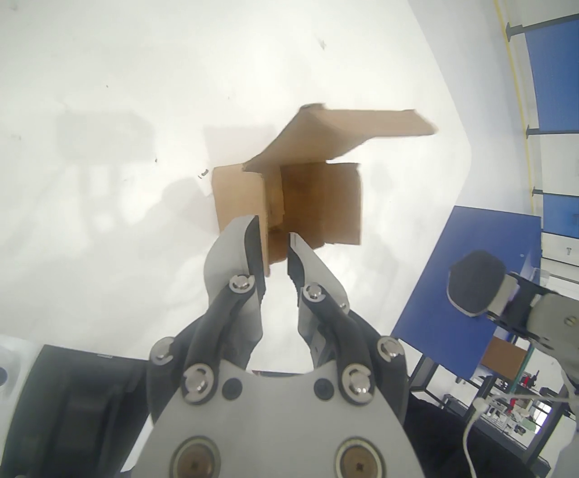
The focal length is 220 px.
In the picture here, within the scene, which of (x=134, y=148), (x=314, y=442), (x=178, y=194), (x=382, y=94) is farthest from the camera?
(x=382, y=94)

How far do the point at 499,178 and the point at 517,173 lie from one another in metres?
0.718

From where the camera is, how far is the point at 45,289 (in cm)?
17.3

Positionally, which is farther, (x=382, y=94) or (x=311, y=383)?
(x=382, y=94)

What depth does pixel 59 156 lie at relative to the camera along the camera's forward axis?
0.159 meters

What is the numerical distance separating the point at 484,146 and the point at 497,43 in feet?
3.240

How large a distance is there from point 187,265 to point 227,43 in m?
0.225

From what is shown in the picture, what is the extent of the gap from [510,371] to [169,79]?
34.28 inches

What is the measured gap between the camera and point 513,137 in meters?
2.377

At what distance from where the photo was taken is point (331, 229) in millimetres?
210

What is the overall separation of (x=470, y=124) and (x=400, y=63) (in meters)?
2.206

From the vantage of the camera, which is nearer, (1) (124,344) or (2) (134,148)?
(2) (134,148)

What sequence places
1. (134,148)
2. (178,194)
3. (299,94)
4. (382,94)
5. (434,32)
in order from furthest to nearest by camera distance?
(434,32) > (382,94) > (299,94) > (178,194) > (134,148)

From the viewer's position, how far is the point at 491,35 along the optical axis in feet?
5.496

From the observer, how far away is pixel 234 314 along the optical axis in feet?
0.259

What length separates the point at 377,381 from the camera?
66 millimetres

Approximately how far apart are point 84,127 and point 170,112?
6.9 centimetres

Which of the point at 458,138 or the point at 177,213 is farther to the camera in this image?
the point at 458,138

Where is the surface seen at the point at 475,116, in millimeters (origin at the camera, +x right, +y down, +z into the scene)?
(1735, -1098, 1799)

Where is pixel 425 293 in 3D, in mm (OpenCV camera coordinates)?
(372, 138, 546)

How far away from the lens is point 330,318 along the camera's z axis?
0.080m

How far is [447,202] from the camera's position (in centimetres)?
48.9

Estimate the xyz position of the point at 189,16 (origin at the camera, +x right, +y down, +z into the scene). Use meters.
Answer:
(-0.082, -0.198, 0.178)
